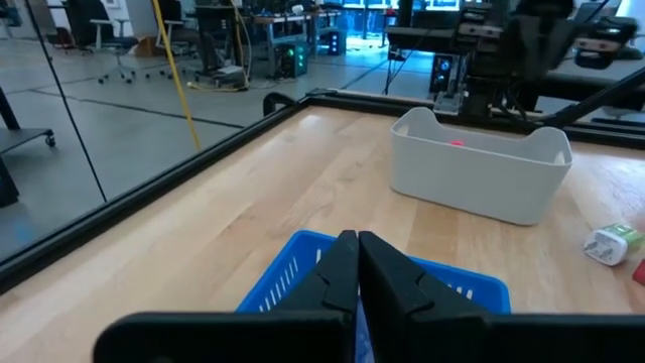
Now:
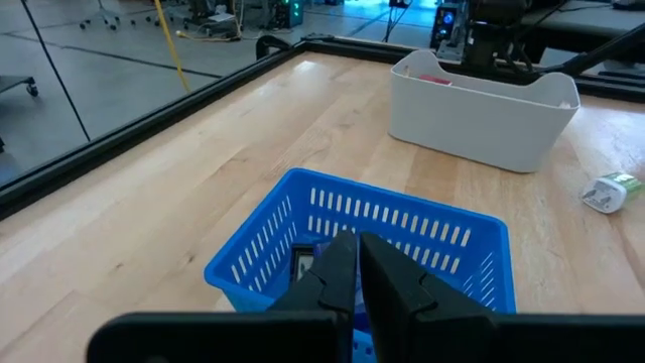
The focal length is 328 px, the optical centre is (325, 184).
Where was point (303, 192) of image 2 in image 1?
[309, 253]
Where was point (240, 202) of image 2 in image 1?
[247, 261]
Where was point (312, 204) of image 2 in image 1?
hidden
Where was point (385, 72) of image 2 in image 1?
[386, 125]
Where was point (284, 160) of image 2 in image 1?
[290, 217]
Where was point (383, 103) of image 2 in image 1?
[385, 156]
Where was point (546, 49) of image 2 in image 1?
[540, 97]
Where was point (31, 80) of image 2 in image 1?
[50, 132]
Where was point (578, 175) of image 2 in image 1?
[580, 226]
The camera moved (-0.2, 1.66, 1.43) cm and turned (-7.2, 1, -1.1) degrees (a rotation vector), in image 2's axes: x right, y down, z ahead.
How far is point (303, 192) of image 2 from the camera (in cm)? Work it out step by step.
In image 1: (309, 253)
Lens distortion: small
Without the rotation = (309, 253) rotated by (7.2, -1, 1.1) degrees = (303, 211)
Shift in y = 211 - 192 = 19 px
Pixels from centre = 211 - 184 = 27 px
Depth = (focal length * move down - pixels from centre * move ahead) / shift = (328 * 1.66 - 27 * 1.43) / 19 = (544.48 - 38.61) / 19 = 505.87 / 19 = 26.6 cm
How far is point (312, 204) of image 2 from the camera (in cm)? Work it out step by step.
In image 1: hidden, so can't triangulate
Depth by eye ≈ 26.2 cm
